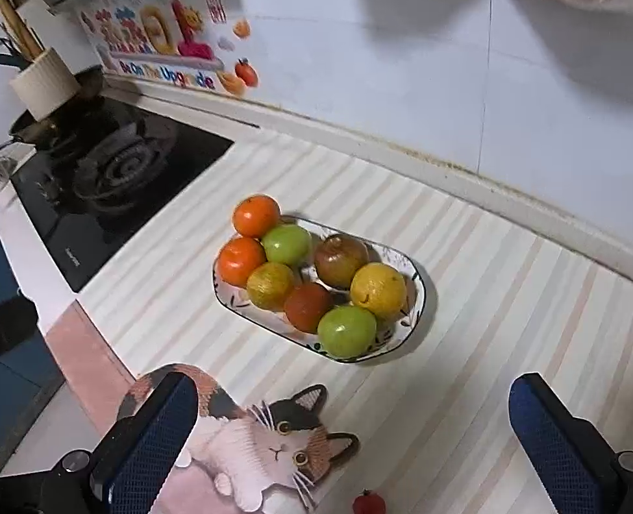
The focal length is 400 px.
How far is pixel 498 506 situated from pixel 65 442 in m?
1.569

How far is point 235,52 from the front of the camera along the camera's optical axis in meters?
0.645

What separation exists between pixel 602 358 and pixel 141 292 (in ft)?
2.042

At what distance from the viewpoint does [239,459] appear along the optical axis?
1.280ft

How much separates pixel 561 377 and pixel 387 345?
202 mm

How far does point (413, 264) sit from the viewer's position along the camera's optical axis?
464 mm

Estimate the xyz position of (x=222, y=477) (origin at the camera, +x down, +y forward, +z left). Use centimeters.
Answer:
(23.6, 38.0, 10.6)

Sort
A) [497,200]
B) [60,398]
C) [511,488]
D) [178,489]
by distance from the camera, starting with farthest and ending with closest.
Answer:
1. [60,398]
2. [497,200]
3. [178,489]
4. [511,488]

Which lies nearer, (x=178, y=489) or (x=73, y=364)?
(x=178, y=489)

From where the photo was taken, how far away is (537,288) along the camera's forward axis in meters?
0.439

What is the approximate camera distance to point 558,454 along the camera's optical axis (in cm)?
7.4

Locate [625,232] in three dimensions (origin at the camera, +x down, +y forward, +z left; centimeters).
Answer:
(-3.3, 38.8, -37.8)

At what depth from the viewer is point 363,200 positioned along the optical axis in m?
0.581

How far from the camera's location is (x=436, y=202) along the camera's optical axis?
552mm

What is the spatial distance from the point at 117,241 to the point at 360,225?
415mm

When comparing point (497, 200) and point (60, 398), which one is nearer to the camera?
point (497, 200)

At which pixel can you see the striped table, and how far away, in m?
[517,317], 0.423 m

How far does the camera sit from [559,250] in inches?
18.20
